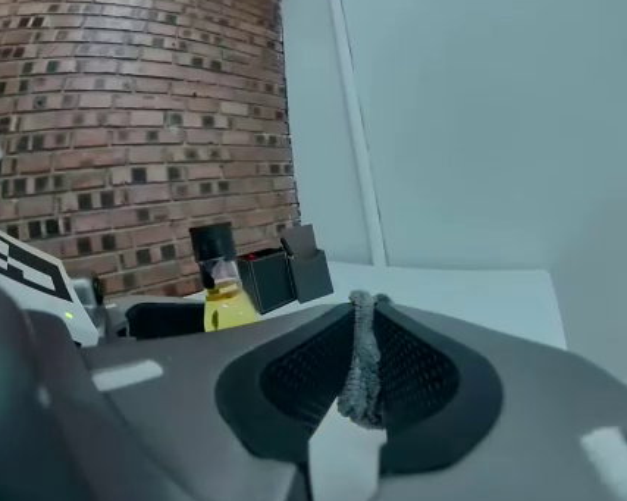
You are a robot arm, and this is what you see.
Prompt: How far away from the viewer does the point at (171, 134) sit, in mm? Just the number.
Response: 616

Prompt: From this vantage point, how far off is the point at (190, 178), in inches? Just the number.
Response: 26.7

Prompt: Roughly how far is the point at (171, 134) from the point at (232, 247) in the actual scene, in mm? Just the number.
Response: 689

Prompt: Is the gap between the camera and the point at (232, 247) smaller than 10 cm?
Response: no

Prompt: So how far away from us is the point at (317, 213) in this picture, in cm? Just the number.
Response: 82.7

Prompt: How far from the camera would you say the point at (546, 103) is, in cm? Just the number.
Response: 19.2

